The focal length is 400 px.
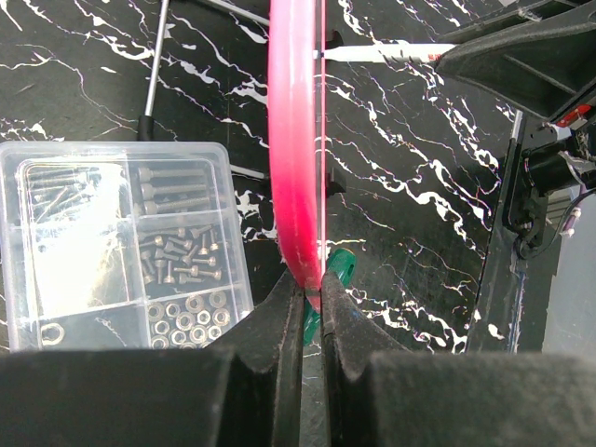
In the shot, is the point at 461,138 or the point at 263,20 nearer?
the point at 263,20

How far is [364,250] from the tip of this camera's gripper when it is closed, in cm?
23.6

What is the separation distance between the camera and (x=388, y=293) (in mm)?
380

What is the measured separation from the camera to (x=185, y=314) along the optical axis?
0.254 m

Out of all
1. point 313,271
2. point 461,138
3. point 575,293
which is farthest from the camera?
point 575,293

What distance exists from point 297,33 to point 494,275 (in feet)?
1.462

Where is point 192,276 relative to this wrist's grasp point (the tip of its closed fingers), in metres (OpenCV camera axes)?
(-0.072, 0.014, 0.111)

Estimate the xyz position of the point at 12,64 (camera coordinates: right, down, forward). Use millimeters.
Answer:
(-191, -106, 277)

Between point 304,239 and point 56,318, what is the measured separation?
0.185 meters

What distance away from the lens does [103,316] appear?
0.761 ft

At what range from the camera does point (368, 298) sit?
0.368 m

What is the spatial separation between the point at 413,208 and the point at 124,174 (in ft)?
0.929

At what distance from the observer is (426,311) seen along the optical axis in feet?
1.305

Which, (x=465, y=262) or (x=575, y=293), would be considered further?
(x=575, y=293)

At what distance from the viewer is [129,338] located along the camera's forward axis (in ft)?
0.777

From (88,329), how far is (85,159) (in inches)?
3.84

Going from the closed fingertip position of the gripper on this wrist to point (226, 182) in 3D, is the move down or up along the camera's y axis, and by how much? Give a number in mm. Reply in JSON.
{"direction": "up", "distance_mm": 48}

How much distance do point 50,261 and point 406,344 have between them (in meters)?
0.299

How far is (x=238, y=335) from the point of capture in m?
0.083

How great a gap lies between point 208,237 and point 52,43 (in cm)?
17.9

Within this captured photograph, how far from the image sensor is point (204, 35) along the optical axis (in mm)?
347

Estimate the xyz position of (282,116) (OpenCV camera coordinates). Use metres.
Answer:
(-0.003, -0.022, 0.085)

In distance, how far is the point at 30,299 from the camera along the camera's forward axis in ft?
0.699

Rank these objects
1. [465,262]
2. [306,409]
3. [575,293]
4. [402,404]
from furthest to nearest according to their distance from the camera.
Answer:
1. [575,293]
2. [465,262]
3. [306,409]
4. [402,404]

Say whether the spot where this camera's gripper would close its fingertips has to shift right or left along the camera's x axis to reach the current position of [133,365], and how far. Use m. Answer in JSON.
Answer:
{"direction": "left", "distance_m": 0.019}

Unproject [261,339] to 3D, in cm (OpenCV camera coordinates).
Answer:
(-0.7, 2.3, 8.1)

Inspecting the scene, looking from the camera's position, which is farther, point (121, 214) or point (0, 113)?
point (0, 113)
